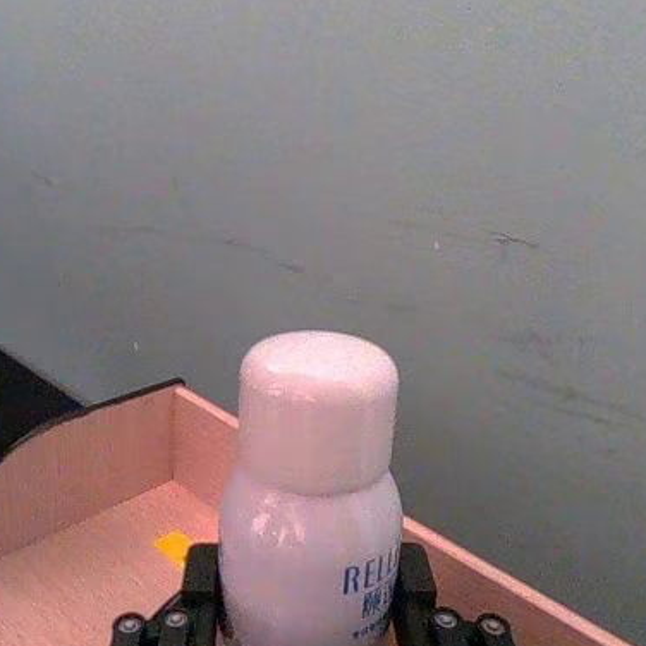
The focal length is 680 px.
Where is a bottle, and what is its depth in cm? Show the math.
Position in the image: (310, 505)
Opposite edges: (221, 523), (401, 527)
Size in pixels = √((401 − 221)² + (527 − 523)²) = 180 px
Physical size ≈ 3.8 cm
Distance = focal length × physical size / size in pixels = 680 × 3.8 / 180 = 14.4 cm
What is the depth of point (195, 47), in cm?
38.6
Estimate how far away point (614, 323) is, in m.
0.270
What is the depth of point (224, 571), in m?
0.145
